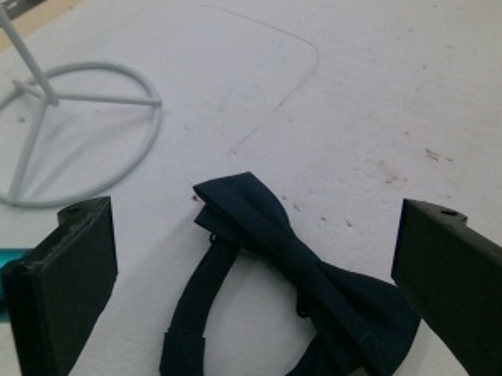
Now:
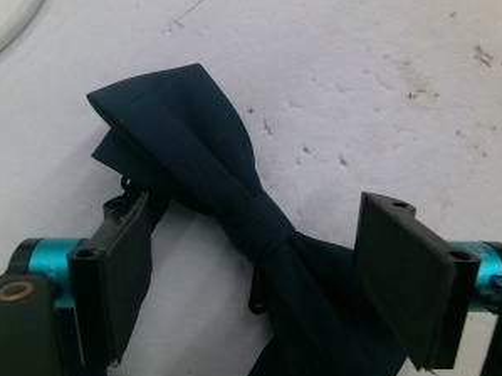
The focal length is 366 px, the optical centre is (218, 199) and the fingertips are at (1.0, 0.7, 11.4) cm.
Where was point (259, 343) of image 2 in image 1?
[307, 346]
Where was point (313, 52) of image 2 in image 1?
[320, 161]
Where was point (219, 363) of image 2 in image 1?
[280, 361]
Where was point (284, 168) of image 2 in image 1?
[310, 231]
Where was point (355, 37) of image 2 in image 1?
[345, 151]
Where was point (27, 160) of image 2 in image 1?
[143, 236]
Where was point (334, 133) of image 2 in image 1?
[341, 207]
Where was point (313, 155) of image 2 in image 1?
[328, 221]
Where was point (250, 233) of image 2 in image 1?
[291, 260]
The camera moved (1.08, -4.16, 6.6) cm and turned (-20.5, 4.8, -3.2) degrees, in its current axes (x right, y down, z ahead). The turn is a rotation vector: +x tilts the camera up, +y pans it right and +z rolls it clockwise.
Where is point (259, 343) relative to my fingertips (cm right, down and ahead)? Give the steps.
Same point in image 1: (307, 346)
Lens distortion: small
Without the rotation = (307, 346) rotated by (20.5, -4.8, 3.2) degrees = (265, 210)
Disparity in y = 210 - 343 = -133 px
Pixels from centre = 210 - 199 = 11 px
Depth = (focal length * move down - pixels from centre * move ahead) / disparity = (366 * (-4.16) - 11 * 6.6) / (-133) = (-1522.56 - 72.6) / (-133) = -1595.16 / (-133) = 12.0 cm
Right of the camera = (x - centre x) * depth / focal length = (259 - 218) * 12.0 / 366 = 1.3 cm
Down from the camera = (y - centre y) * depth / focal length = (343 - 199) * 12.0 / 366 = 4.7 cm
Offset = (right, down, depth) - fingertips = (1.3, 4.7, 12.0) - (1.0, 0.7, 11.4) = (0.3, 4.0, 0.6) cm
Between the fingers? no
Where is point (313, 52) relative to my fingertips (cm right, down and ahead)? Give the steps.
Same point in image 1: (320, 161)
Lens distortion: small
Without the rotation = (320, 161) rotated by (20.5, -4.8, 3.2) degrees = (302, 25)
Disparity in y = 25 - 52 = -27 px
Pixels from centre = 25 - 199 = -174 px
Depth = (focal length * move down - pixels from centre * move ahead) / disparity = (366 * (-4.16) - (-174) * 6.6) / (-27) = (-1522.56 - (-1148.4)) / (-27) = -374.16 / (-27) = 13.9 cm
Right of the camera = (x - centre x) * depth / focal length = (313 - 218) * 13.9 / 366 = 3.6 cm
Down from the camera = (y - centre y) * depth / focal length = (52 - 199) * 13.9 / 366 = -5.6 cm
Offset = (right, down, depth) - fingertips = (3.6, -5.6, 13.9) - (1.0, 0.7, 11.4) = (2.6, -6.3, 2.5) cm
Between the fingers? no
